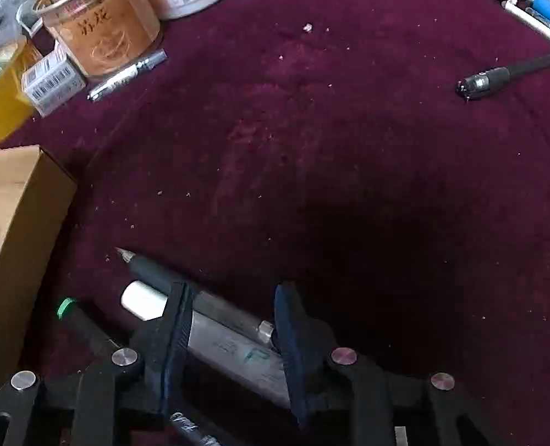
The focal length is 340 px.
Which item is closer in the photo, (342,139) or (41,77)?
(342,139)

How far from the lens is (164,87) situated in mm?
206

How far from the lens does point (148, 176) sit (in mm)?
176

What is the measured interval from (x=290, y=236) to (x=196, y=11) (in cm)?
22.0

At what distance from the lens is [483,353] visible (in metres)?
0.114

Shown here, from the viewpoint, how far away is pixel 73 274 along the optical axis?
0.157 meters

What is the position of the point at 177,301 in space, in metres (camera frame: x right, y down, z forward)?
(-0.030, 0.025, 0.101)

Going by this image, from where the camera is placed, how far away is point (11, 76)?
0.203m

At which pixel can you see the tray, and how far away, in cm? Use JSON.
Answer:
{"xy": [17, 222], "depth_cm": 12.9}

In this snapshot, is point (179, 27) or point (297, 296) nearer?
point (297, 296)

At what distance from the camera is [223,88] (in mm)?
195

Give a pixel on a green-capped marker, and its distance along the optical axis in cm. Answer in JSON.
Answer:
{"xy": [193, 431], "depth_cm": 10.2}

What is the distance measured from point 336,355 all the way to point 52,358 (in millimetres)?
147

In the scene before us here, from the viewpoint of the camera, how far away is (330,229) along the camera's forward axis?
14.8cm

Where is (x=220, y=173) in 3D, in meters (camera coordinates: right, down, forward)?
(-0.028, -0.025, 0.168)

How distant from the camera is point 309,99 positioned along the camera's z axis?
18.0 cm

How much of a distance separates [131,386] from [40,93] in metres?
0.250

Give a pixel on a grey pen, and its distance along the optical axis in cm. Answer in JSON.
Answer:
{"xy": [226, 332], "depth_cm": 12.4}

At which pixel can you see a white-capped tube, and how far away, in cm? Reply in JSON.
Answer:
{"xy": [144, 299], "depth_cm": 13.4}

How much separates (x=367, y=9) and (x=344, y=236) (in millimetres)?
181
